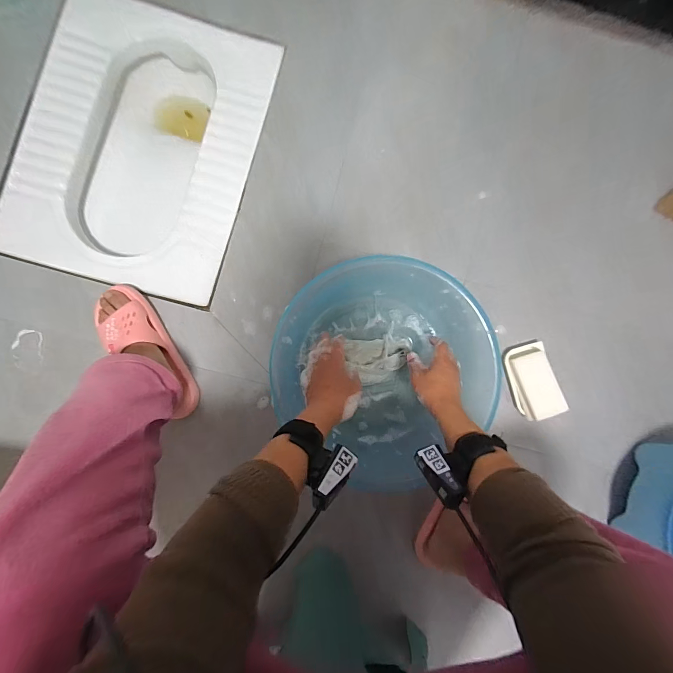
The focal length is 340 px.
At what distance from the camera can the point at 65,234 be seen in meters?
0.637

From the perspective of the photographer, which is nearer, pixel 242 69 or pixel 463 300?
pixel 463 300

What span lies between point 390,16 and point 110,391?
920 millimetres

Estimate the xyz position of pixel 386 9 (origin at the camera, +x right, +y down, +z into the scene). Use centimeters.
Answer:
(10.6, -70.9, 73.2)

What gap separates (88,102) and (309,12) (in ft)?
1.569

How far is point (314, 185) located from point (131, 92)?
0.446 m

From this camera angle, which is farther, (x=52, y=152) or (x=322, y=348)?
(x=52, y=152)

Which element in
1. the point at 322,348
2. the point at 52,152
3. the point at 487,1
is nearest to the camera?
the point at 322,348

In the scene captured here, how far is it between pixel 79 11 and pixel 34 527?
3.010 ft

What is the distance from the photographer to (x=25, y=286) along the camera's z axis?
0.609m

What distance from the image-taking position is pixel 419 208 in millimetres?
702

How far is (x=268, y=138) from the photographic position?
67.1 cm

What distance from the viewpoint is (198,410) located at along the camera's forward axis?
25.71 inches

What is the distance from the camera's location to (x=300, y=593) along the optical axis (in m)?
0.589

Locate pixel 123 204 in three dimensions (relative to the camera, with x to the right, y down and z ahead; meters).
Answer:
(-0.486, -0.301, 0.753)

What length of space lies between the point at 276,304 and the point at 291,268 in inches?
3.04

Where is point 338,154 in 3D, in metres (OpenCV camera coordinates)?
(0.002, -0.366, 0.678)

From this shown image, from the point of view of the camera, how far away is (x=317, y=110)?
2.225 feet

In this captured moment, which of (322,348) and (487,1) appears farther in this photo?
(487,1)

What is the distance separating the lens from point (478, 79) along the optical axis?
73.6cm

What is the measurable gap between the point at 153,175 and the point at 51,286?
1.153 ft

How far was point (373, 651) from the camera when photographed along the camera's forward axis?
595mm

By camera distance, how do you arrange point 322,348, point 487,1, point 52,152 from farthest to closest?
point 487,1 > point 52,152 > point 322,348
